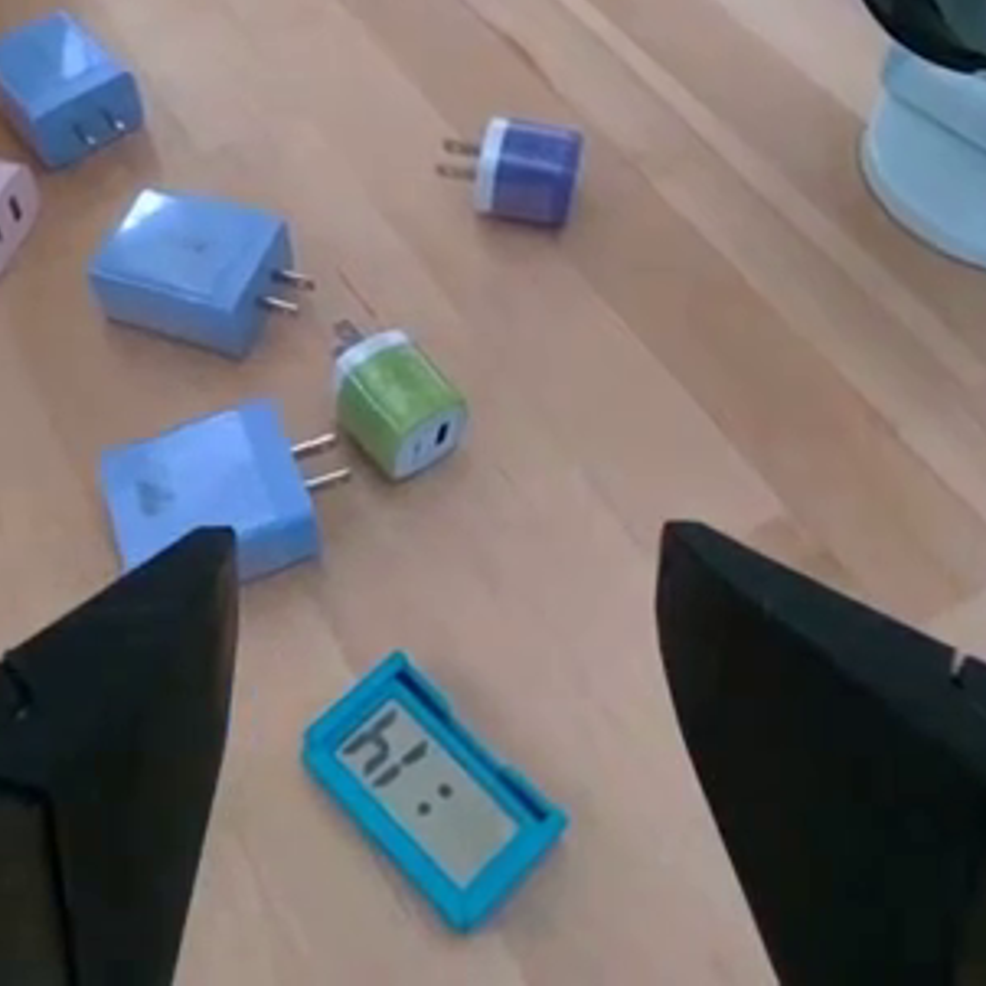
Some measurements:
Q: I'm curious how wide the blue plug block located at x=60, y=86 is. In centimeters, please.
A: 4.8 centimeters
